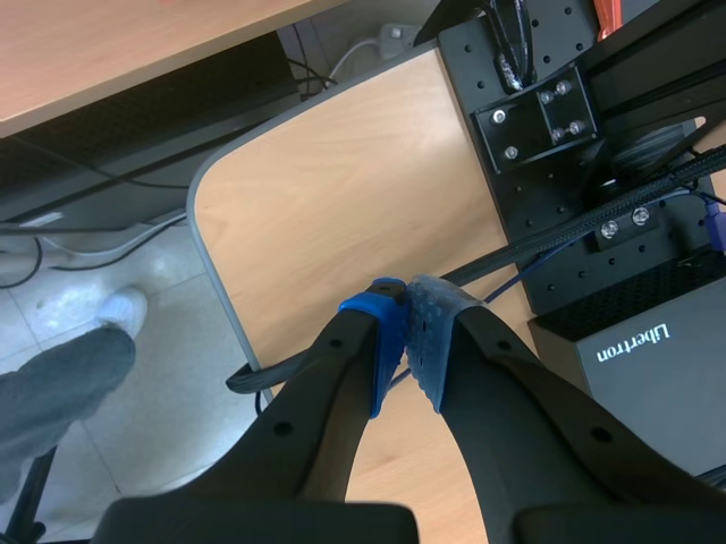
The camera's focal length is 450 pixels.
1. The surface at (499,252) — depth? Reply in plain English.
The surface at (499,252) sits about 13.8 inches away.
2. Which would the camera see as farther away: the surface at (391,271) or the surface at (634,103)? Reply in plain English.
I'd go with the surface at (391,271).
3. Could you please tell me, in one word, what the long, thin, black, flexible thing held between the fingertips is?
Cable
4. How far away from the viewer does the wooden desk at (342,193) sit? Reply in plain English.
Its depth is about 14.4 inches.
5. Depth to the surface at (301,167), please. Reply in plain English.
Approximately 14.1 inches.
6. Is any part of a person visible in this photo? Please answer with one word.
Yes
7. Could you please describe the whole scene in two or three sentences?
A dark two-fingered gripper with blue and pale fingertip pads is closed around a black cable above a light wood-toned surface with a grey edge. Black perforated metal plates and a grey box stand on the right, and another wood-toned surface is at the top left. On the left, someone's leg in grey trousers and a light sock is visible over a tiled floor.
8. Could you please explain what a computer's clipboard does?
It temporarily holds copied or cut content so that it can be pasted somewhere else.
